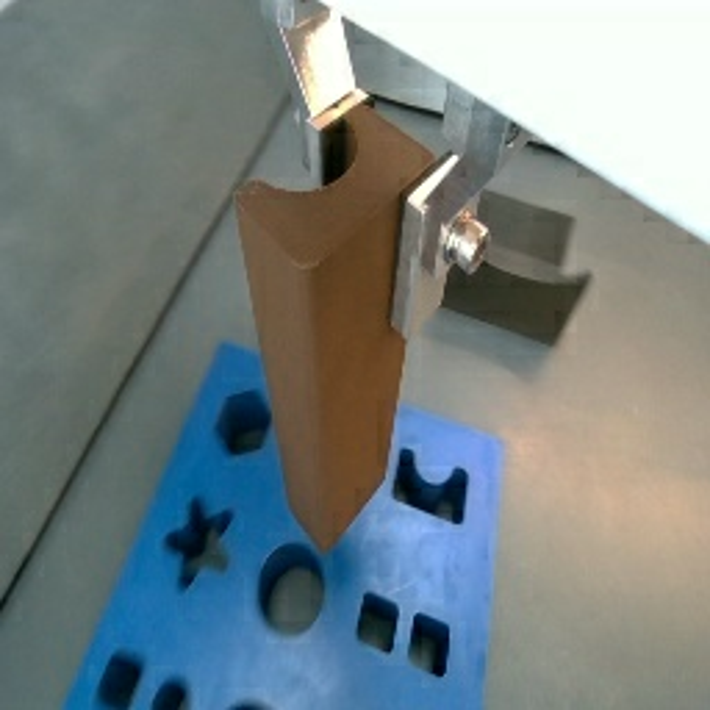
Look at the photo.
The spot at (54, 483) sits 33 cm from the camera.
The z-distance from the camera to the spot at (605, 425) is 38 cm.
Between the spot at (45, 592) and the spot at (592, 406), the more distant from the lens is the spot at (592, 406).
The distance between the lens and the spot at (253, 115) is 53 cm.
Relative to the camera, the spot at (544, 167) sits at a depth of 53 cm.
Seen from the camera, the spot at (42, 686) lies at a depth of 29 cm.
